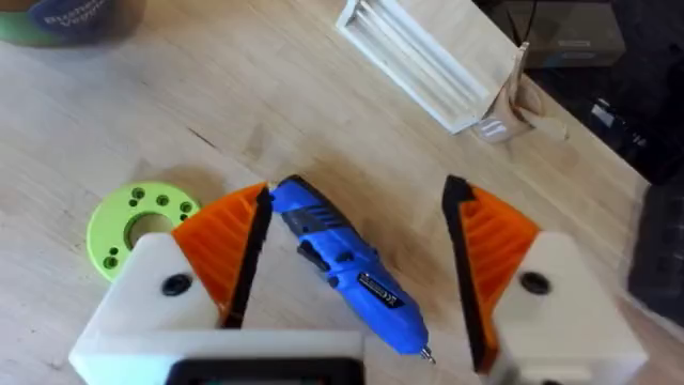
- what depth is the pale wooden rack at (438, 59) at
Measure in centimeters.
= 44.4
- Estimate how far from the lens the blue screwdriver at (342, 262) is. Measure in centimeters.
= 33.2
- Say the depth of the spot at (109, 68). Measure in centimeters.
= 36.3
